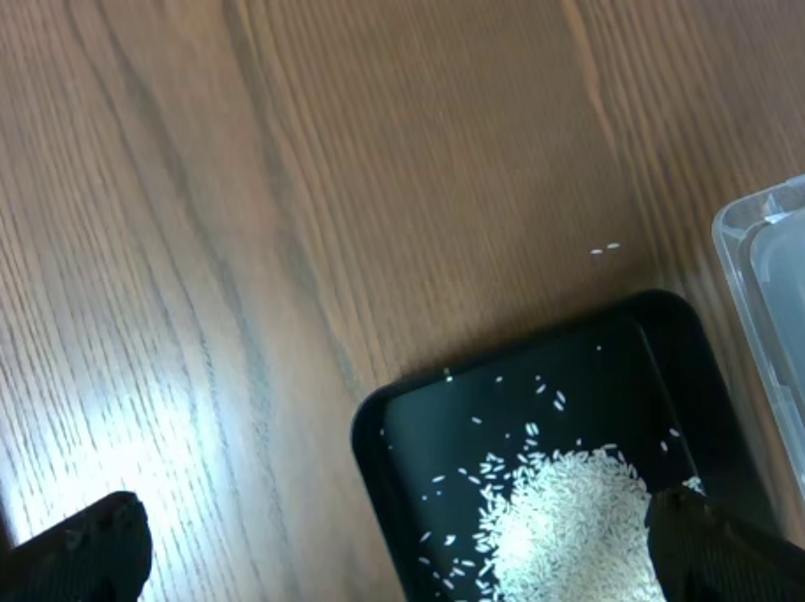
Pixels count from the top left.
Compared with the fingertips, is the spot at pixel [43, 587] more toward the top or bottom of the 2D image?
bottom
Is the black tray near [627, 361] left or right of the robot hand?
right
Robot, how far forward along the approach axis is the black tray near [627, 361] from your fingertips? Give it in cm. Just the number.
20.8
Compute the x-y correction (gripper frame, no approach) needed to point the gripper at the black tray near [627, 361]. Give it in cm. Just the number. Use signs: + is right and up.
(13.2, -9.1)
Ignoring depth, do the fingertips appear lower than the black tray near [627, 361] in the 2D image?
yes
